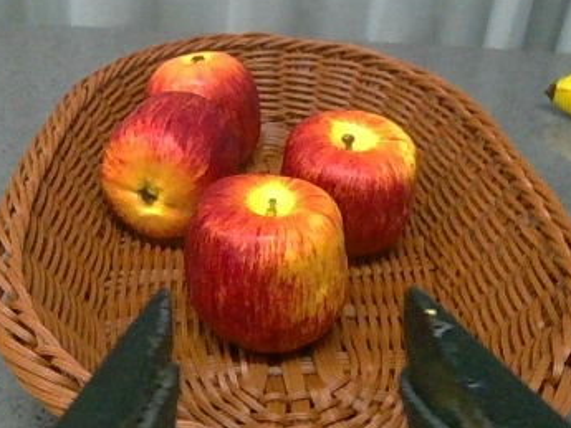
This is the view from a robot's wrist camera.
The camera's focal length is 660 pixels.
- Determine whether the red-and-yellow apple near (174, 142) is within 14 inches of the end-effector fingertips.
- yep
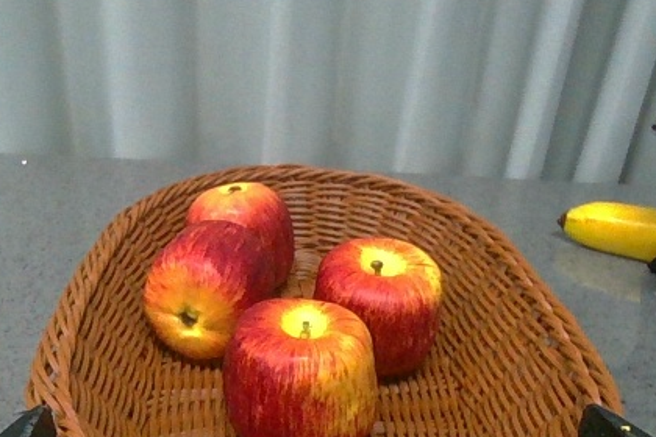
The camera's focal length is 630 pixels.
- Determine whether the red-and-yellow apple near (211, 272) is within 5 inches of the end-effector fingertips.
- nope
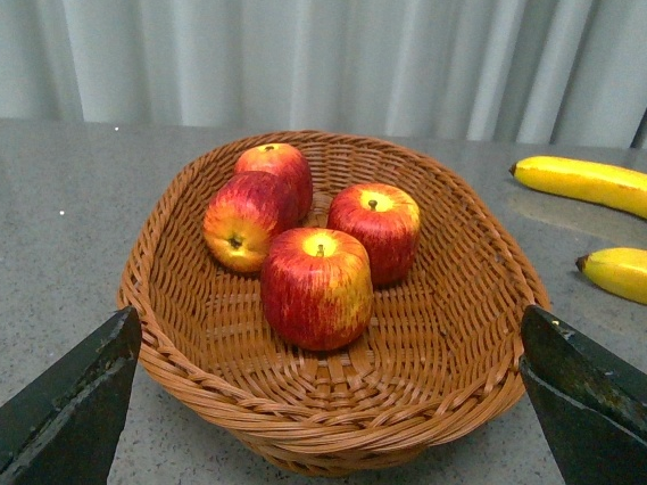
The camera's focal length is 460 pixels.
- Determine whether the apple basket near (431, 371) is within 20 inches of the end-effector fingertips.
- yep
